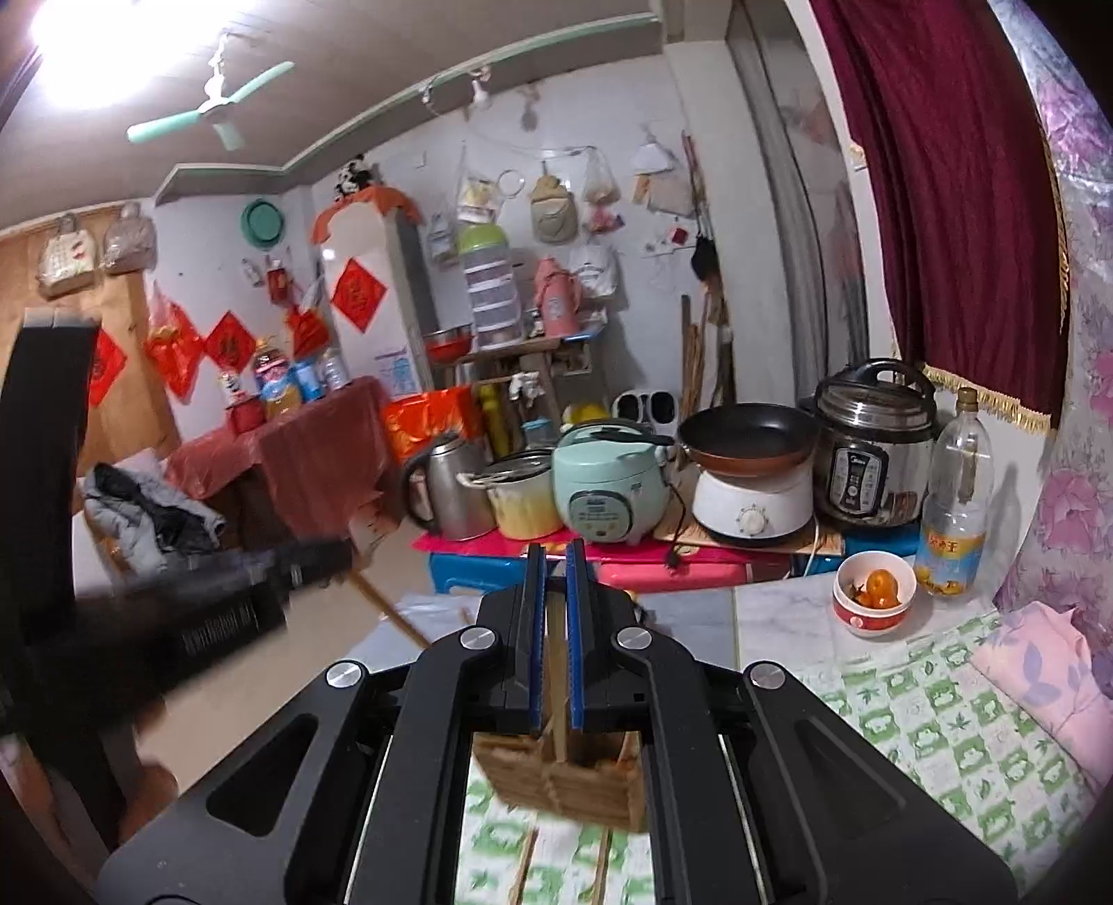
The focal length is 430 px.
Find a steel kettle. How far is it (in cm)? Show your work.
Location: (461, 510)
Endpoints: (437, 436), (453, 539)
Size in pixels = sqrt((453 - 437)**2 + (539 - 436)**2) = 104 px
True size ~ 23.0 cm
Depth = focal length * true size / size in pixels = 430 * 23.0 / 104 = 95.1 cm
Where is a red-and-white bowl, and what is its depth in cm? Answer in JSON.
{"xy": [867, 624], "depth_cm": 37.7}
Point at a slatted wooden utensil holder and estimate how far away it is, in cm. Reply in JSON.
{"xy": [574, 774], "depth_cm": 24.7}
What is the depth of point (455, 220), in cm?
210.0
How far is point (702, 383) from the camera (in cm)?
205.7
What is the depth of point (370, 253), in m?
1.973
